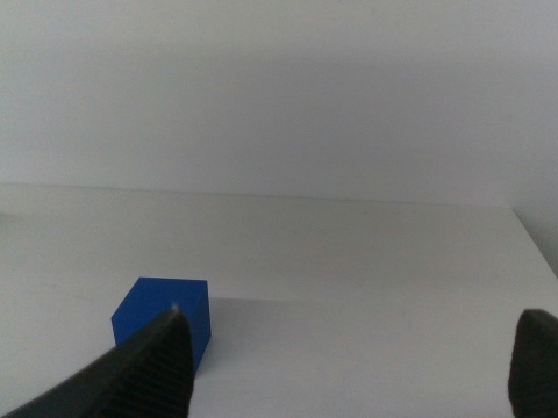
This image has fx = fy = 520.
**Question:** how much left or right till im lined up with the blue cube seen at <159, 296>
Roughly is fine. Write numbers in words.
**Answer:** left by twelve centimetres

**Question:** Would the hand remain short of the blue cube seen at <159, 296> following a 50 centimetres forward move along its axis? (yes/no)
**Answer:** no

